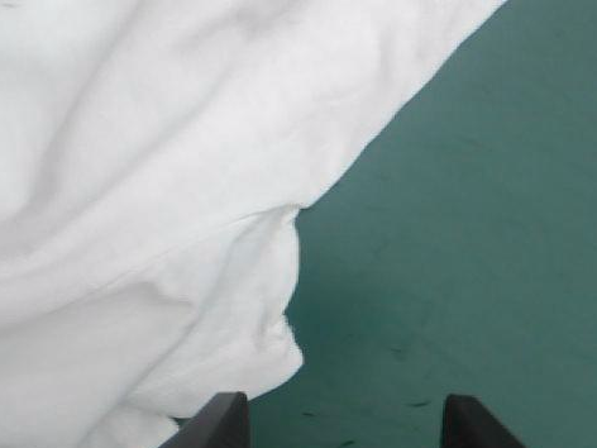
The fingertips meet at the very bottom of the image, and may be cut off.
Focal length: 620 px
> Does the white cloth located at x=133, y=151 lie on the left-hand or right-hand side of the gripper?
Left, that's it.
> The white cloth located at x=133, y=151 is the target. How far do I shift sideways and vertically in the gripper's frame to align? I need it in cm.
It's 7.1 cm to the left and 3.7 cm up in the gripper's frame.
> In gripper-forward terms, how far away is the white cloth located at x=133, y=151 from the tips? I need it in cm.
Roughly 11.1 cm ahead of the tips.
